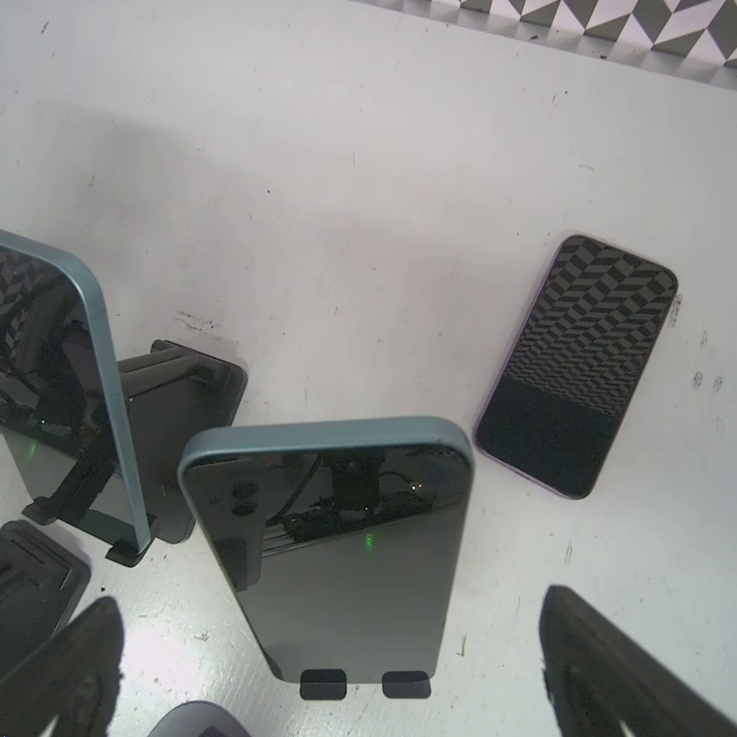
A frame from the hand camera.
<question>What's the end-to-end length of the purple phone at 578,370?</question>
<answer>15.0 centimeters</answer>
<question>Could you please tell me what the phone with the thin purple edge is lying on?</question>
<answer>The white surface</answer>
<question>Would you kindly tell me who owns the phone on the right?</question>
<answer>I'm afraid I can't tell who owns it from the photo.</answer>
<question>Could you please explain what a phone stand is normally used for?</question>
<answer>A phone stand is normally used to hold a phone upright so its screen is easy to see.</answer>
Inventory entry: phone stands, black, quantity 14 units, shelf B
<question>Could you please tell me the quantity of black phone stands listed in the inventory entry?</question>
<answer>The inventory entry lists 14 units.</answer>
